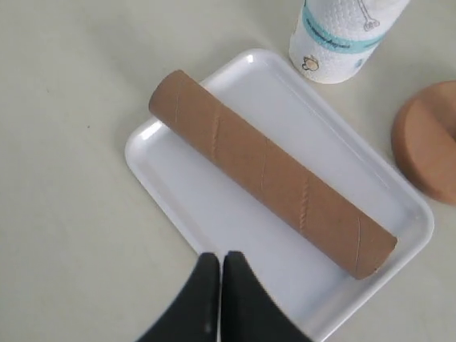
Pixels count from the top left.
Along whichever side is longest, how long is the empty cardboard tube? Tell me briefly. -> Roughly 24.4 centimeters.
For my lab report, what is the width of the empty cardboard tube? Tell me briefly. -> Best guess: 4.8 centimeters.
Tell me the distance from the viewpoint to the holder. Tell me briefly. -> 38.2 centimeters from the camera.
